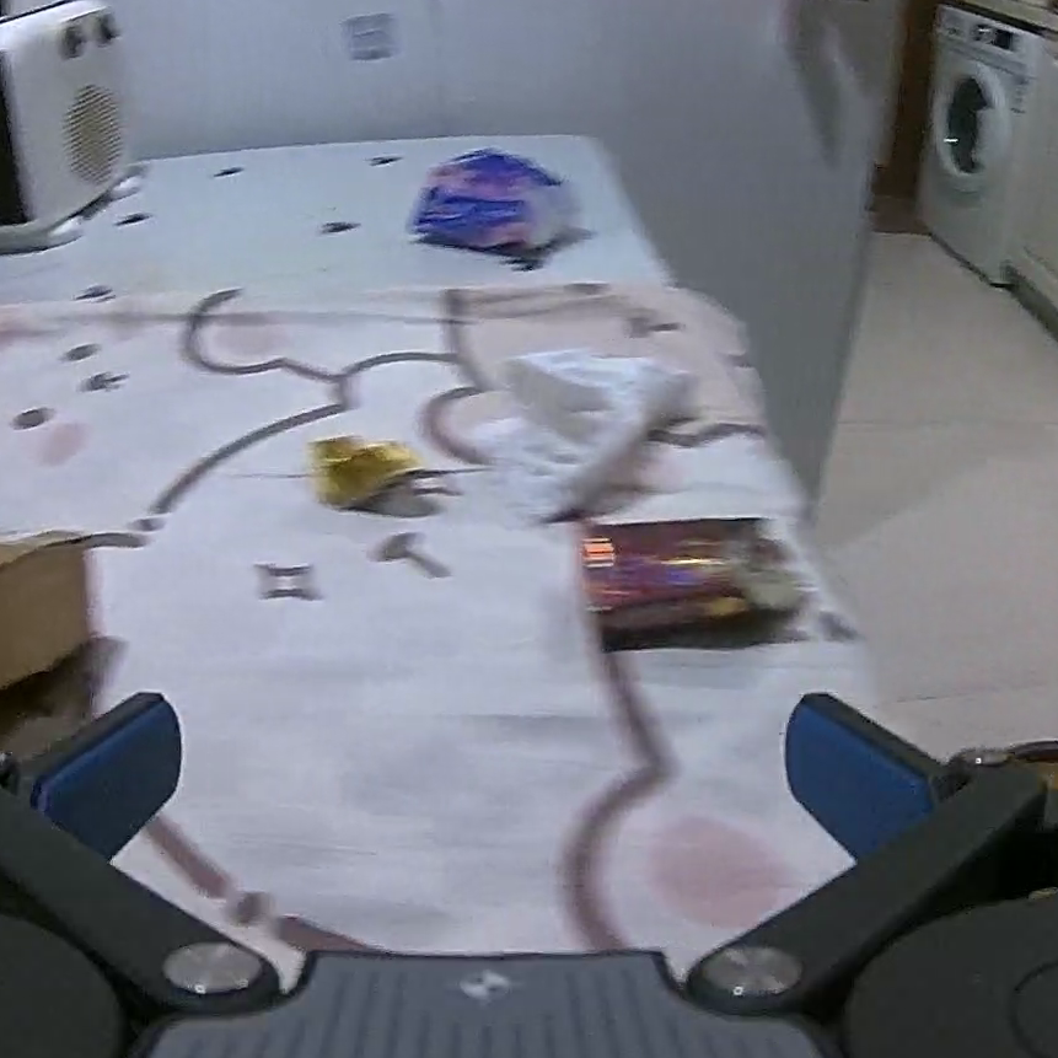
If the white fan heater stays put and the dark red snack packet located at (676, 583) is nudged so they separate, which way is the dark red snack packet located at (676, 583) nudged, right or left, as the camera sees it?
[A] left
[B] right
Answer:
[B]
Sorting objects by depth in ascending order, with depth measured from the camera, which comes last, the dark red snack packet located at (676, 583) or the white fan heater?
[A] the white fan heater
[B] the dark red snack packet
Answer:
[A]
After a 90-degree clockwise rotation of the image, is the white fan heater positioned above or below the dark red snack packet located at (676, 583)?
[A] above
[B] below
Answer:
[A]
The gold wrapper gets reached by a sideways scan starting at the image centre if the scan goes which way, left or right?
[A] right
[B] left
Answer:
[B]
